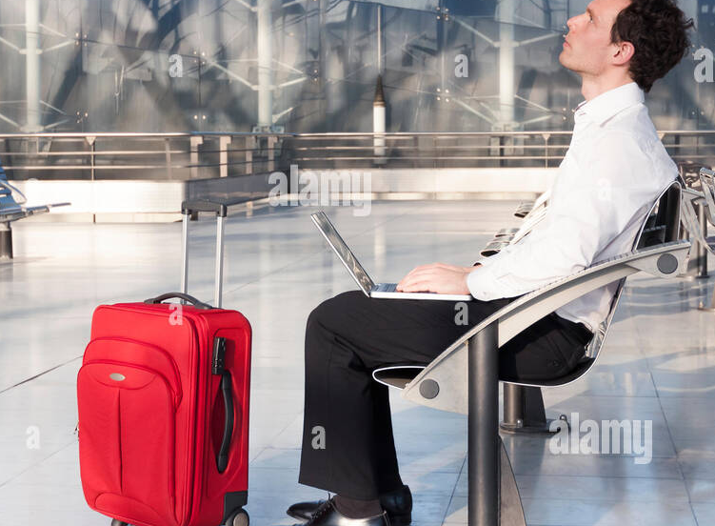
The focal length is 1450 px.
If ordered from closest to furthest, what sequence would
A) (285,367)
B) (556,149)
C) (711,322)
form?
1. (285,367)
2. (711,322)
3. (556,149)

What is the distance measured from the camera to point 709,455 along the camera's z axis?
4.27 meters

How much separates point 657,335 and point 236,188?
12.6 metres

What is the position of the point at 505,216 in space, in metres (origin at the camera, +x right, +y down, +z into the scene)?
(1.67, -0.53, 16.51)

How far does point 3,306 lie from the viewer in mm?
7814

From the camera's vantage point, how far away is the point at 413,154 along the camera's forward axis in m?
24.8

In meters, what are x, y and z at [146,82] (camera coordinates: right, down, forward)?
(-3.98, -3.40, 27.14)

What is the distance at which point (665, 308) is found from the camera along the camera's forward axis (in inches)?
305

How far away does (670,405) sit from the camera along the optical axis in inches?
198

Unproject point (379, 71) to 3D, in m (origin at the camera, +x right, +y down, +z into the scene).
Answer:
(0.41, -3.55, 26.89)

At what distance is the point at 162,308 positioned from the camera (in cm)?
332

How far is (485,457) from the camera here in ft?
9.91

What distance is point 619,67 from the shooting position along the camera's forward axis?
317 cm

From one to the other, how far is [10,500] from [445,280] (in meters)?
1.36

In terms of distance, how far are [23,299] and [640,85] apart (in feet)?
18.2

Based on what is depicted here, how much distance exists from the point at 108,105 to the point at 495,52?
7.31 meters

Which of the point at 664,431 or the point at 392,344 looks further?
the point at 664,431

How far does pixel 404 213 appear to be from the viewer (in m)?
17.3

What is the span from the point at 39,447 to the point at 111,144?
2239 cm

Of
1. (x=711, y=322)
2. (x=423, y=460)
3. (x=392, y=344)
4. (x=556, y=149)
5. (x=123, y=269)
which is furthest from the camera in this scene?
(x=556, y=149)

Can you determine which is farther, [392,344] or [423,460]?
[423,460]

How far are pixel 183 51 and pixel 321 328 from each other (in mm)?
24380
